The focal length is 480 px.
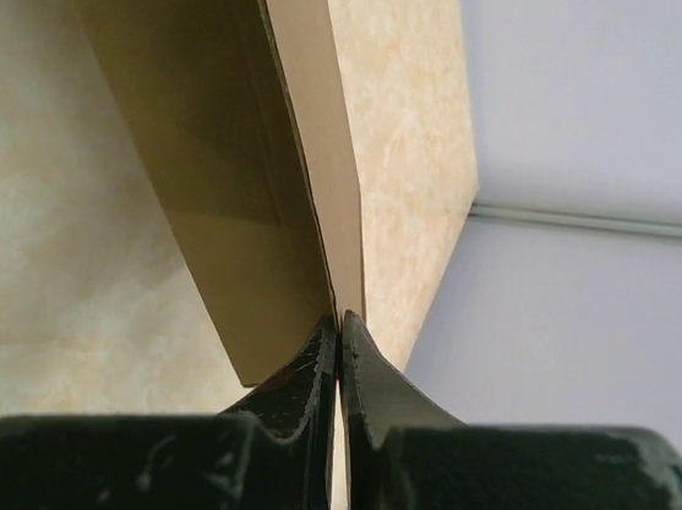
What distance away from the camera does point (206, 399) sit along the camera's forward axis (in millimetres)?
333

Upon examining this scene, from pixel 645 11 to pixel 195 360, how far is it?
2.122 feet

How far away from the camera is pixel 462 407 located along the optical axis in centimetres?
67.4

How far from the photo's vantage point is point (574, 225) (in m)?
0.83

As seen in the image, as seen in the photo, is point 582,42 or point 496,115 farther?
point 496,115

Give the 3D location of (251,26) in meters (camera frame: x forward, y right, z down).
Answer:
(0.121, -0.022, -0.058)

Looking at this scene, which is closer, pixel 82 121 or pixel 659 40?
pixel 82 121

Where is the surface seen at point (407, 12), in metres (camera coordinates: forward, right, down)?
(0.517, 0.072, -0.263)

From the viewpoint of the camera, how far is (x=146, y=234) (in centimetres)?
27.2

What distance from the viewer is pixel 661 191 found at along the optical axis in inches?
28.82

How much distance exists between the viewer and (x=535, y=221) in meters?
0.87

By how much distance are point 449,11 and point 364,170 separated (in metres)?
0.30

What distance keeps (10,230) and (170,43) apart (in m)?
0.14

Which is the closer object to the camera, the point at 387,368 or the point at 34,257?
the point at 387,368

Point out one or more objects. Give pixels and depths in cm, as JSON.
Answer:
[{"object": "box", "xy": [206, 131], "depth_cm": 14.4}]

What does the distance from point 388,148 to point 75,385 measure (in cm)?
38.5

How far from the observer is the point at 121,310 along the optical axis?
0.870 feet

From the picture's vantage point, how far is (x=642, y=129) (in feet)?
2.22
